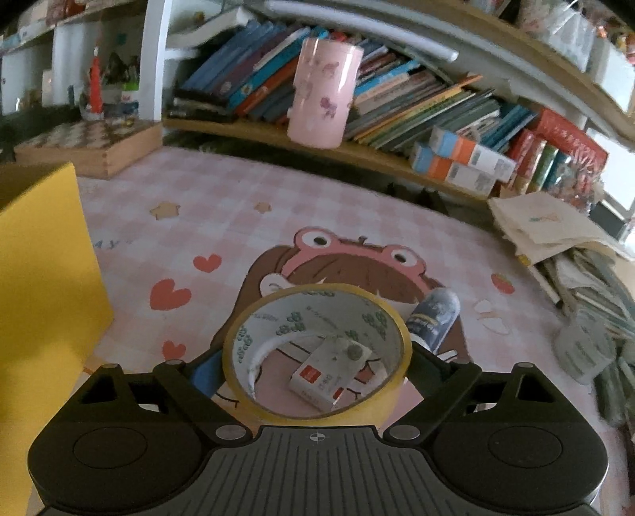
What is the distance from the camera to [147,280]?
0.695 ft

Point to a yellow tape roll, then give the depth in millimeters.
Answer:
[318,349], 183 millimeters

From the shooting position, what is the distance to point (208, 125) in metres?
0.427

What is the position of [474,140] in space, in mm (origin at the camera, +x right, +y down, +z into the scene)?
(267, -229, 423)

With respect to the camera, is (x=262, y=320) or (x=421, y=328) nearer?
(x=262, y=320)

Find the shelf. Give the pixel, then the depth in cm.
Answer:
(264,133), 43.1 cm

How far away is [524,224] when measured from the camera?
1.099ft

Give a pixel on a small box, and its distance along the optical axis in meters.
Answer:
[330,373], 0.173 meters

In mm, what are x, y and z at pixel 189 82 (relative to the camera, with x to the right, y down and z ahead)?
(-243, -356, 429)

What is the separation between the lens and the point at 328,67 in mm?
332

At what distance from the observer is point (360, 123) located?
1.478ft

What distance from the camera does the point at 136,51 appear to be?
49.6 centimetres

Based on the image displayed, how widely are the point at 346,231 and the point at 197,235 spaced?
15.8 centimetres

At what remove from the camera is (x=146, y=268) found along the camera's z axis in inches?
8.71

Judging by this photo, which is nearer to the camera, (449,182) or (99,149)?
(99,149)

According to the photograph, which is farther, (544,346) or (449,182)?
(449,182)

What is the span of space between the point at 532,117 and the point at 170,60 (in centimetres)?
64.3

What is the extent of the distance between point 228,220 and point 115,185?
18.2 cm

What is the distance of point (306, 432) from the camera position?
0.060 metres

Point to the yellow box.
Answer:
(44, 310)

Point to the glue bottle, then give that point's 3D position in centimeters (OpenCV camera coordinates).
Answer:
(435, 318), at (8.5, 3.3, 20.4)

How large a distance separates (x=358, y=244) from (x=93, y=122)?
517 millimetres
